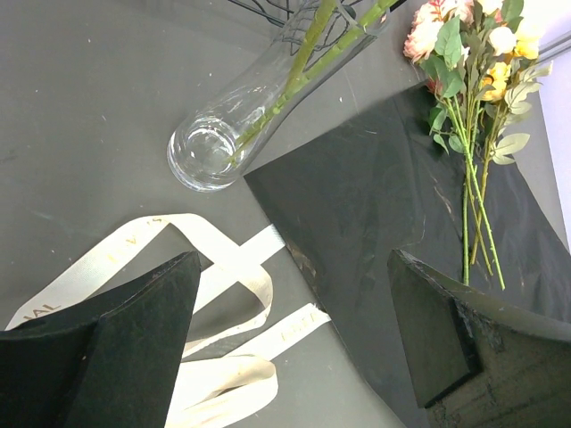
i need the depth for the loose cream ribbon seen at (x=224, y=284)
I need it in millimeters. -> 306 mm.
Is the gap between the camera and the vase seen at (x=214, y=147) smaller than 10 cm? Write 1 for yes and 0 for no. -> 0
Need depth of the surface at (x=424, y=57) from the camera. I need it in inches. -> 20.1 in.
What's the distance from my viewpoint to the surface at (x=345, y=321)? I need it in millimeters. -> 366 mm.
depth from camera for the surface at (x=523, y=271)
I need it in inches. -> 22.6 in.
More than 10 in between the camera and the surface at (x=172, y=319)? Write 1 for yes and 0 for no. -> 0
